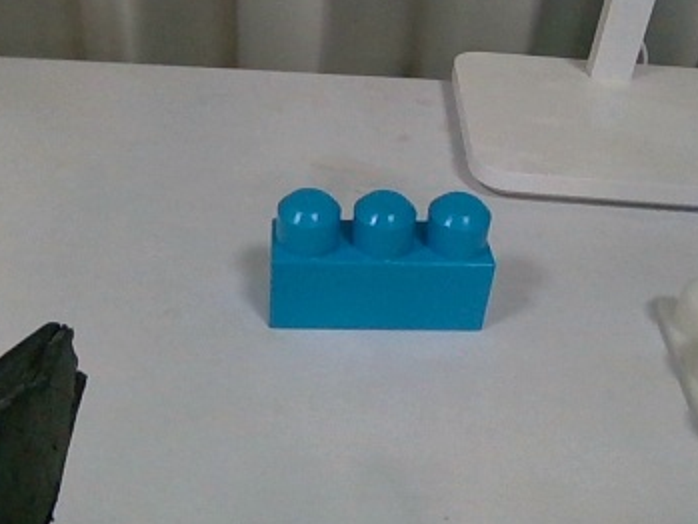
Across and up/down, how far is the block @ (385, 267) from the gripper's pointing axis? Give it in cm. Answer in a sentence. In the gripper's frame, pointing the fingers straight at the block @ (385, 267) calls for a shift of 1.5 centimetres to the right and 11.8 centimetres down.
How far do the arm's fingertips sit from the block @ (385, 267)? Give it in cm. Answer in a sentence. The gap from the gripper tips to the block @ (385, 267) is around 22.7 centimetres.
